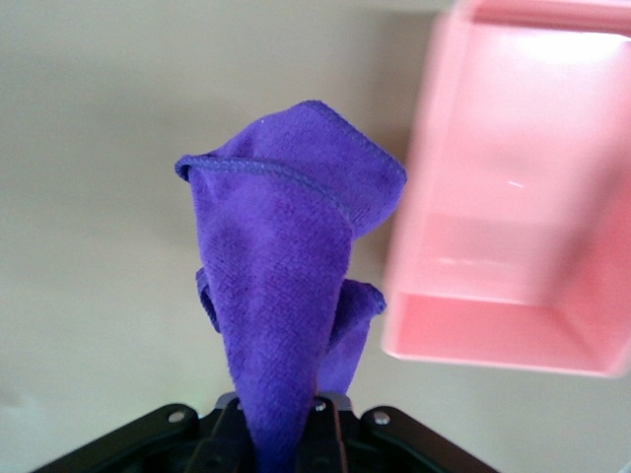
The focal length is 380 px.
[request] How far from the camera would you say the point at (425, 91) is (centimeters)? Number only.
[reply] 35.9
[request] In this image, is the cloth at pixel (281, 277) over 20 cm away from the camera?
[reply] No
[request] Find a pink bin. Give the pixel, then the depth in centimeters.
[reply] (513, 207), 41.1 cm
